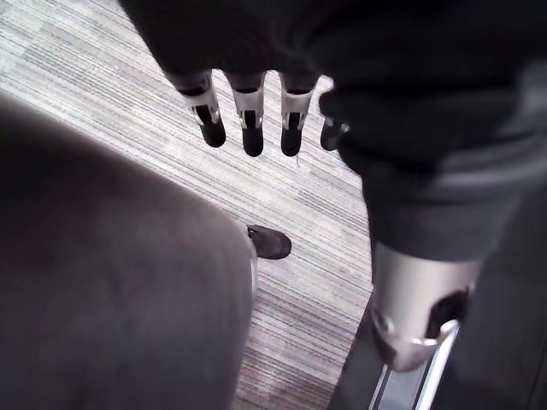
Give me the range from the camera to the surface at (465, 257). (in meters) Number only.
0.068
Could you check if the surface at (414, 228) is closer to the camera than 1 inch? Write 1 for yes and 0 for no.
0
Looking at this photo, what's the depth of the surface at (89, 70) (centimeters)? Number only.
53.5
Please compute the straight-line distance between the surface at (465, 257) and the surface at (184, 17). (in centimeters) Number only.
9.9
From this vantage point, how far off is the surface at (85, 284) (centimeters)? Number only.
10.1
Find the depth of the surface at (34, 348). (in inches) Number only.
3.3
